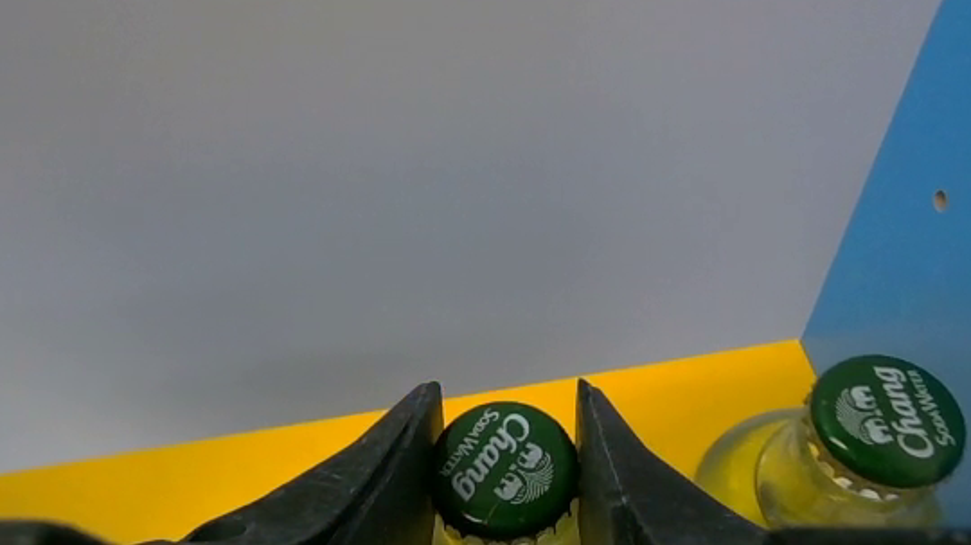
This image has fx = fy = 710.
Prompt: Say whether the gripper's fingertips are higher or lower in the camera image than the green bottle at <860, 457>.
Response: Higher

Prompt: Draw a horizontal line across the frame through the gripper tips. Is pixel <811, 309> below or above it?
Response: Above

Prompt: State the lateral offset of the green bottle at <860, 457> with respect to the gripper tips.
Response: Right 6.2 centimetres

